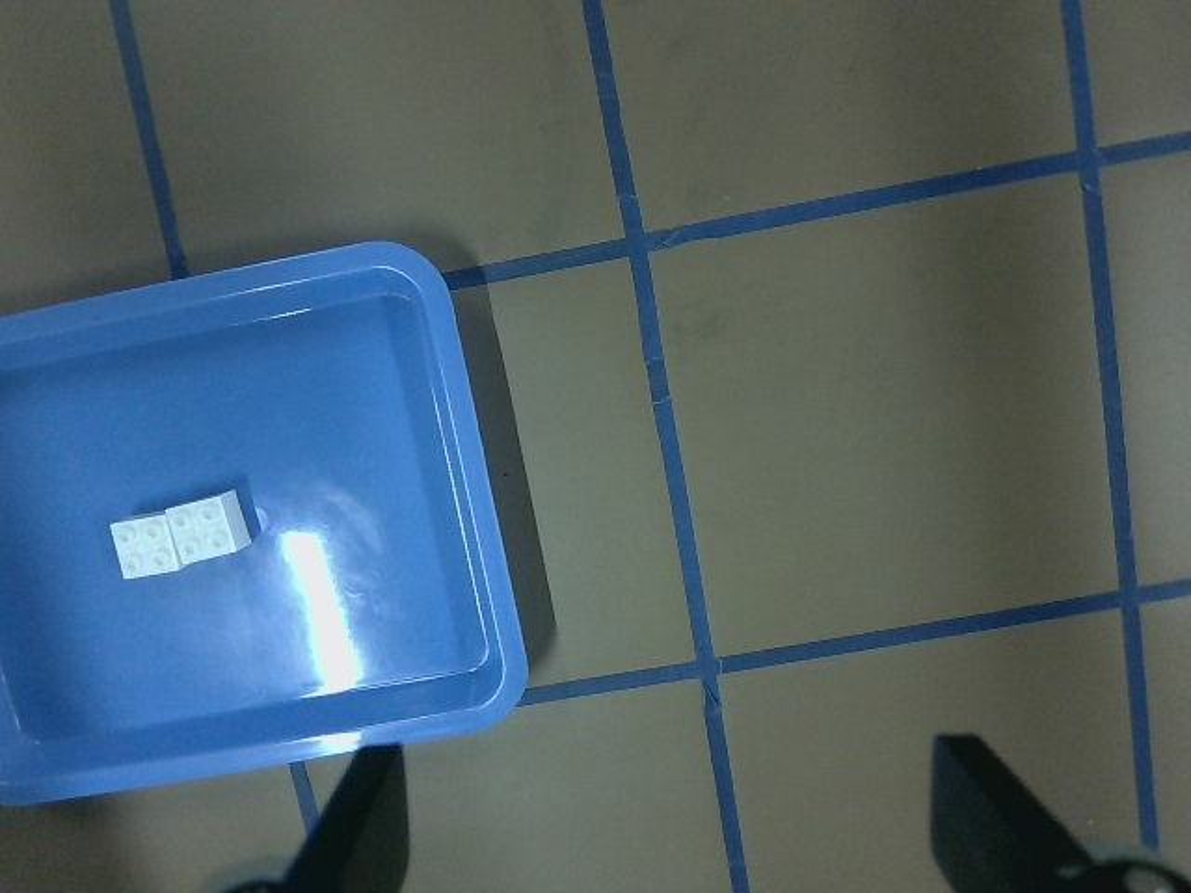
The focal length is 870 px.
**Question:** As a diptych made by cutting this image in two, which panel shows the white block at (209, 529), right or left?
**Answer:** left

**Question:** Would you be wrong to say the blue tray at (300, 382) is in neither the centre nor the right of the picture?
**Answer:** no

